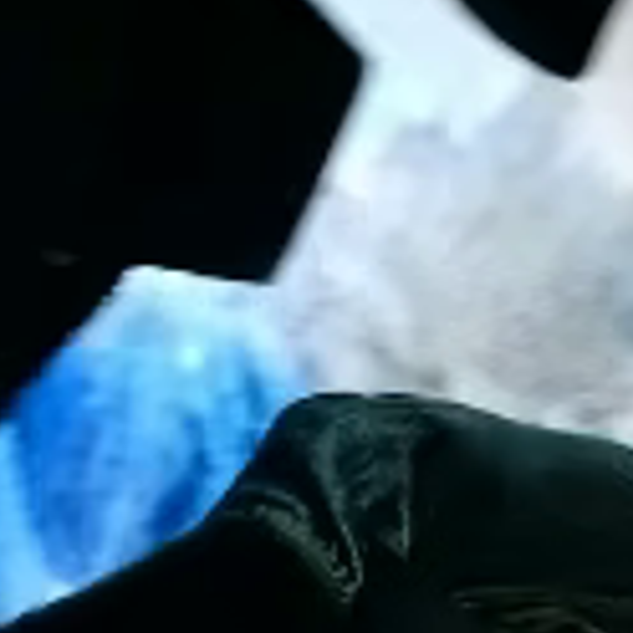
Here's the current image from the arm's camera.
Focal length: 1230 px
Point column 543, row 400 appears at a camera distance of 35.1cm.
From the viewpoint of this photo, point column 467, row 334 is 33.9cm away.
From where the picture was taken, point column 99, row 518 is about 29.6cm away.
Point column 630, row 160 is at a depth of 36.4cm.
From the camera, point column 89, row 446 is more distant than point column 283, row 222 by 4.4cm.
